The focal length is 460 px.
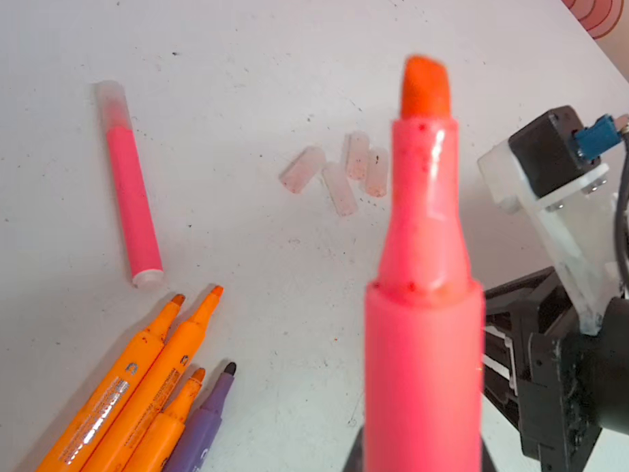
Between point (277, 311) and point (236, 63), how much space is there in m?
0.193

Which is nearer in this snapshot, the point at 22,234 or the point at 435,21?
the point at 22,234

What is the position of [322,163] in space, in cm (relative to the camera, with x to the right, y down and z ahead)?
(0.9, -5.3, 35.7)

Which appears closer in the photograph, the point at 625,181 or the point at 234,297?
the point at 625,181

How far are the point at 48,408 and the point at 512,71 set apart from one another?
0.485 metres

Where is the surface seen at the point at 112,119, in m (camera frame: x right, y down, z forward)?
(-0.124, -0.072, 0.324)

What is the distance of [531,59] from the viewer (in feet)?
1.656

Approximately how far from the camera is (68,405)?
0.259m

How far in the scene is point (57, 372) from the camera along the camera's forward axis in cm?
26.4

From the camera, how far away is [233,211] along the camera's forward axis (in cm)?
32.3

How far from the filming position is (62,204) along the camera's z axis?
0.300 m

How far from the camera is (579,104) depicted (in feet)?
1.612

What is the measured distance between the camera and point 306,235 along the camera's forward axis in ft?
1.080

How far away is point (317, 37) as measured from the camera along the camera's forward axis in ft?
1.373

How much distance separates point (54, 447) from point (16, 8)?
271mm

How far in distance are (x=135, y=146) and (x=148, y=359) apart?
0.421 ft

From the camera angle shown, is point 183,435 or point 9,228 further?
point 9,228

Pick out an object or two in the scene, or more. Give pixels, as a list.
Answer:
- pink pen [424,343]
